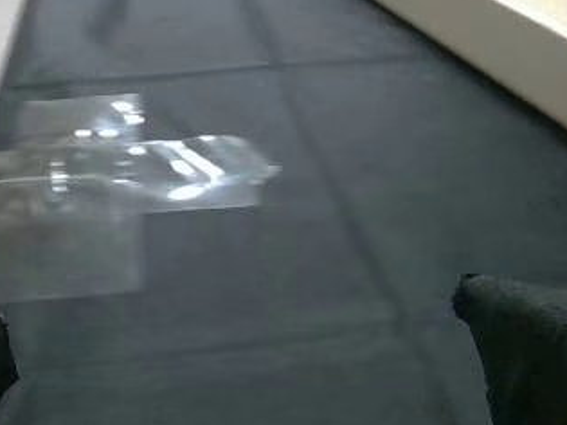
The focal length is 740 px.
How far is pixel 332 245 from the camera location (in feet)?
0.84

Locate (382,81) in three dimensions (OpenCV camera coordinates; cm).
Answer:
(4.7, -6.3, 36.9)

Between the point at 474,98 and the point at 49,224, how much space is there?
20.3cm

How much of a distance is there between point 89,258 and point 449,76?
0.21m

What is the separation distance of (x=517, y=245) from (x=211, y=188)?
0.365ft

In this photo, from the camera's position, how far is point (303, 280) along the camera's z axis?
240mm

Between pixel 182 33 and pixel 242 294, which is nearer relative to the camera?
pixel 242 294

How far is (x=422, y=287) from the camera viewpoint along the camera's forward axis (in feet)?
0.79

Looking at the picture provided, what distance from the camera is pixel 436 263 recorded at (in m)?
0.25

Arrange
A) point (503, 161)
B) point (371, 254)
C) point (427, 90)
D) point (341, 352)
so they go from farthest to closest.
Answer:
1. point (427, 90)
2. point (503, 161)
3. point (371, 254)
4. point (341, 352)

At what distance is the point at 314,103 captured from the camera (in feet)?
1.15

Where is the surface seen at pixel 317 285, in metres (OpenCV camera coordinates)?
(0.010, 0.024, 0.239)

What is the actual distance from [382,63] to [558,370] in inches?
12.50

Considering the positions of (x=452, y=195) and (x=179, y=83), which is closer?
(x=452, y=195)

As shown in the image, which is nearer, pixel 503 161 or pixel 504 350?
pixel 504 350

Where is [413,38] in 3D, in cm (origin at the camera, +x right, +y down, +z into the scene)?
(6.9, -9.4, 41.5)

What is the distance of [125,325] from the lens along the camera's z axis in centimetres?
21.9

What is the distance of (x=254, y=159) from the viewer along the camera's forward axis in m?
0.30

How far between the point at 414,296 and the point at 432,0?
0.22m

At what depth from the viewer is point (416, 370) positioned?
8.21 inches

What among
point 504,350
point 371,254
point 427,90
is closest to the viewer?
point 504,350

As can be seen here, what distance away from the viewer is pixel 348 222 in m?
0.27

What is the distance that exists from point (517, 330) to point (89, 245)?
0.609ft
